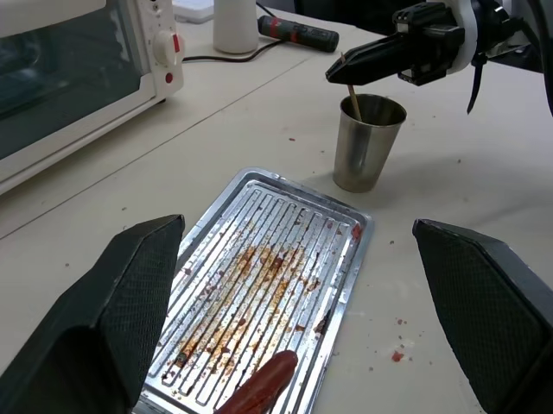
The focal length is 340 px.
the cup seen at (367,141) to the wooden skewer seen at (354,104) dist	4.2 centimetres.
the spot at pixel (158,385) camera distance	20.2 centimetres.
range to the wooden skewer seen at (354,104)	32.1 centimetres.
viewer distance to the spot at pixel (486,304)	7.0 centimetres.
